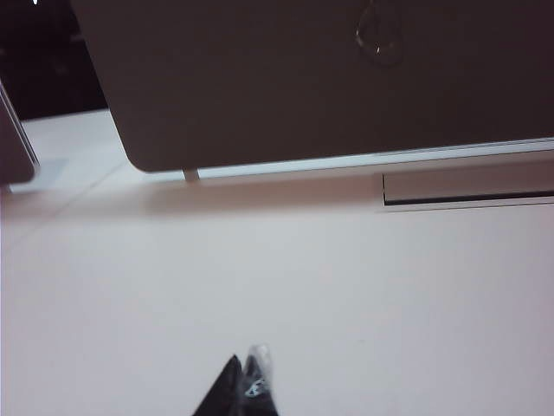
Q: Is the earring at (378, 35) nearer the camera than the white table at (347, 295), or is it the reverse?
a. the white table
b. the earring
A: a.
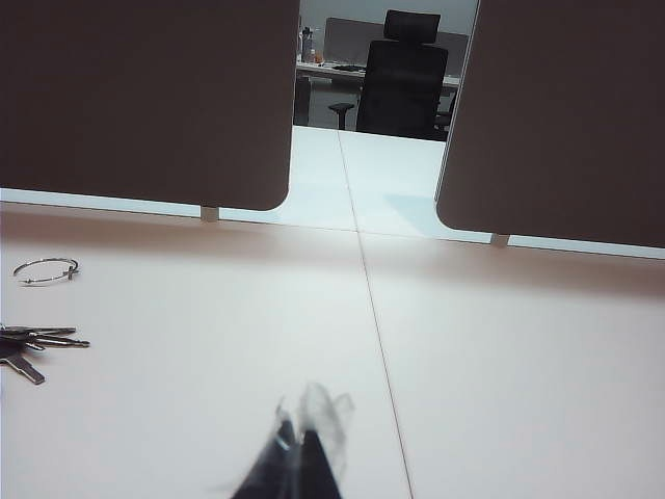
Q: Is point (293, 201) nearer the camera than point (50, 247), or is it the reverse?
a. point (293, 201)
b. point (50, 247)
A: b.
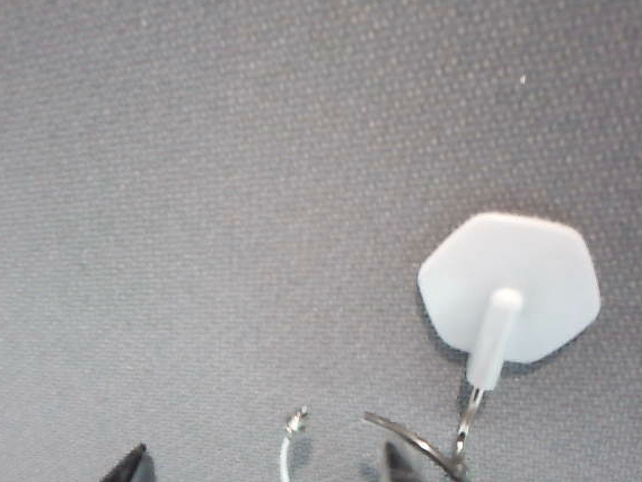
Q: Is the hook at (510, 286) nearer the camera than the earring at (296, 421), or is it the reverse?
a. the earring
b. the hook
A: b.
